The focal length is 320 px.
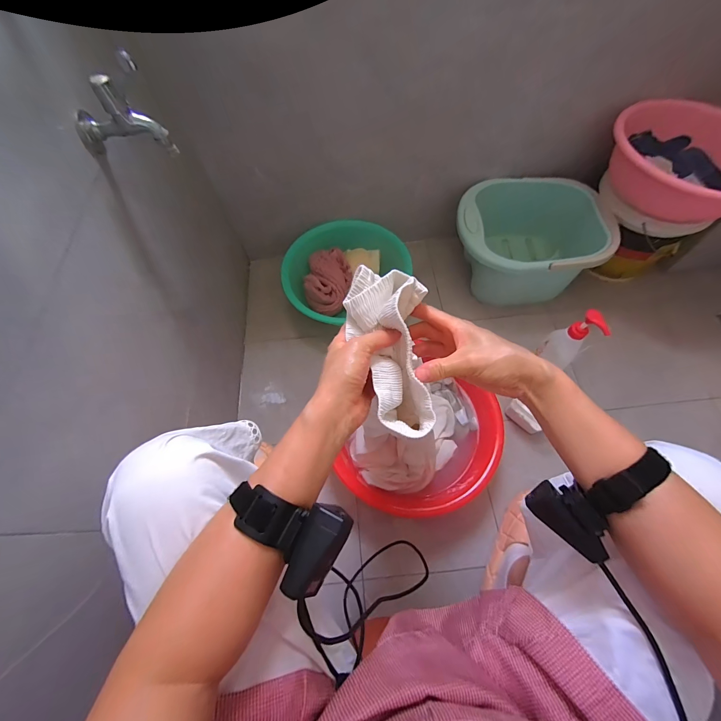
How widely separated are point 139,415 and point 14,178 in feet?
1.02

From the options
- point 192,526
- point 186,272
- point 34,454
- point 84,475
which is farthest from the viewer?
point 186,272

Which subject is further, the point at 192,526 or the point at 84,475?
the point at 84,475

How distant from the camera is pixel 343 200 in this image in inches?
37.99

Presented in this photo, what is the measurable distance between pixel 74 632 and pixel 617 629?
1.729ft

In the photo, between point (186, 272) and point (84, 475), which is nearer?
point (84, 475)

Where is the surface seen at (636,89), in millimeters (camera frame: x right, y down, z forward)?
(650, -640, 766)

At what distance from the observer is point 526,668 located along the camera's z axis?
32.3cm

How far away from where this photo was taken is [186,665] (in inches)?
8.39

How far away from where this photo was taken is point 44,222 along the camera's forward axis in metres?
0.37

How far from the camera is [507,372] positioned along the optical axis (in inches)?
12.83

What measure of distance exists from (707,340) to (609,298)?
258 mm

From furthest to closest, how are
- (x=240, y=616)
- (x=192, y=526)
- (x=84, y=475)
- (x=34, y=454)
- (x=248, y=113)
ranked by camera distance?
(x=248, y=113)
(x=84, y=475)
(x=34, y=454)
(x=192, y=526)
(x=240, y=616)

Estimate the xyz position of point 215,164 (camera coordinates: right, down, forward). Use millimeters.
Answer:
(-342, -464, 767)

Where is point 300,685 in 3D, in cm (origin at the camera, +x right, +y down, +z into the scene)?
(-5.7, 30.5, 30.5)

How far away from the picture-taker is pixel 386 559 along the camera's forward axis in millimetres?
685

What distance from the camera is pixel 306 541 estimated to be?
258mm

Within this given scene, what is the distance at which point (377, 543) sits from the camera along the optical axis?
719 mm

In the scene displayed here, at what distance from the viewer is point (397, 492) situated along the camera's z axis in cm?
68.1

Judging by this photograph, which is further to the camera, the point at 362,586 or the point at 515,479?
the point at 515,479

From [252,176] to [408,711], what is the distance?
3.295 ft

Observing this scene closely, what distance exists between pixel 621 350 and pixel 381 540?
796 mm

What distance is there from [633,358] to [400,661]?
36.74 inches
